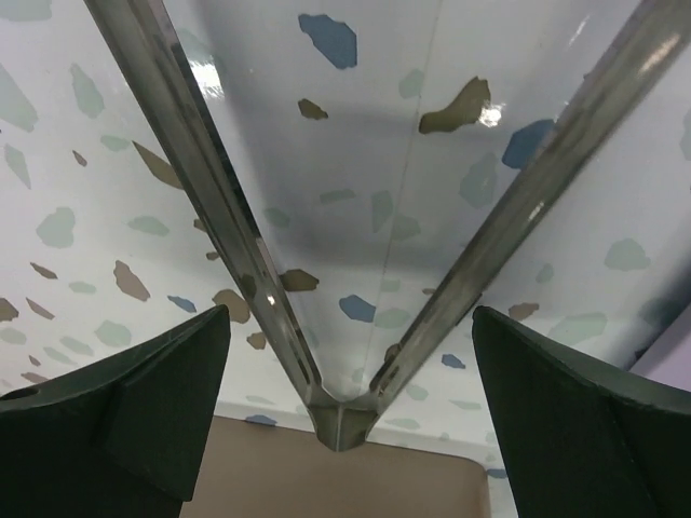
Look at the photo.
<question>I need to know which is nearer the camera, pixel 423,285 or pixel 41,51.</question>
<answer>pixel 41,51</answer>
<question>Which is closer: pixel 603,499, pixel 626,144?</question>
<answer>pixel 603,499</answer>
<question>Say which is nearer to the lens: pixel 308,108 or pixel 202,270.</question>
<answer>pixel 308,108</answer>
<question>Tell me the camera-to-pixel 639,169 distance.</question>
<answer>10.9 centimeters</answer>
